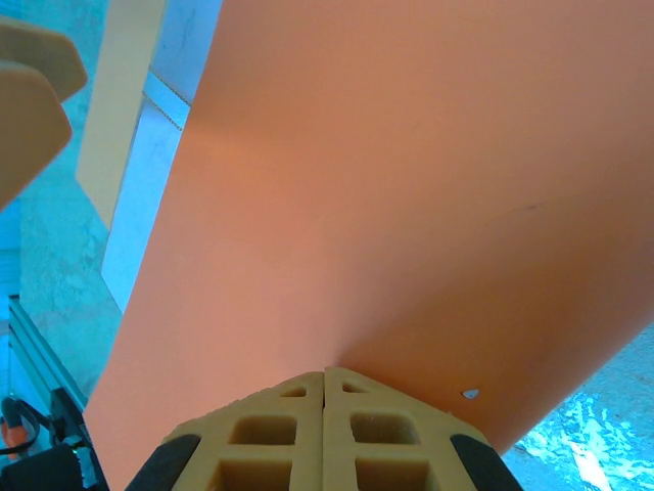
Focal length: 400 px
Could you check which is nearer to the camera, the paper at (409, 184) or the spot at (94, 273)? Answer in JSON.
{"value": "paper at (409, 184)"}

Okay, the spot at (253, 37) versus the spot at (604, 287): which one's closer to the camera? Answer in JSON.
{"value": "spot at (604, 287)"}

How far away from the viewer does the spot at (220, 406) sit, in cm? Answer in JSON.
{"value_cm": 13.0}

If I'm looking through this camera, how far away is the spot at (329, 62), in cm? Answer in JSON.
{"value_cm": 9.4}

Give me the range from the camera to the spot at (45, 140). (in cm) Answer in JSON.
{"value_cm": 8.1}

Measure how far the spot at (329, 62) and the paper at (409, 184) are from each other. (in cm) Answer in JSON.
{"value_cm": 3.5}

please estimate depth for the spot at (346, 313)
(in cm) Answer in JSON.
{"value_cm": 9.7}

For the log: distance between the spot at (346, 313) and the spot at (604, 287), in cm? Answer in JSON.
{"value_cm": 5.2}

